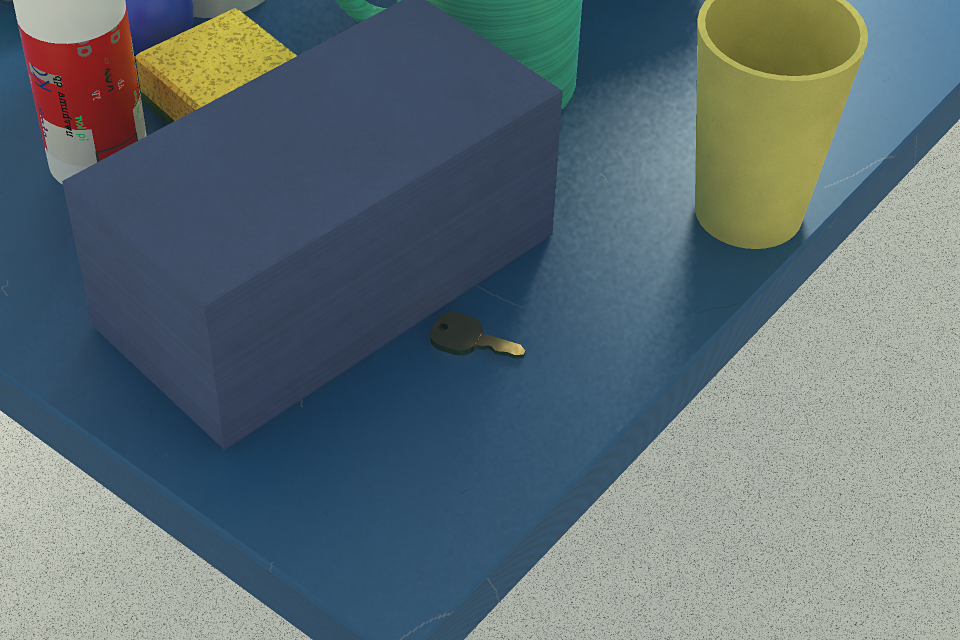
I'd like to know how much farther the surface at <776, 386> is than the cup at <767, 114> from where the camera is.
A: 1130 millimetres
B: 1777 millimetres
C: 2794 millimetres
A

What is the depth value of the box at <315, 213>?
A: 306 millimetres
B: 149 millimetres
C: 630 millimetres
C

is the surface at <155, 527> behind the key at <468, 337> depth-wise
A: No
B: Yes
B

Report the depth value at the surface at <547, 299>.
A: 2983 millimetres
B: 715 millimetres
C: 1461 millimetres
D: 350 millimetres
B

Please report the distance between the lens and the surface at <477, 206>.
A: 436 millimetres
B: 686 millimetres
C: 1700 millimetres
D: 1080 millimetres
B

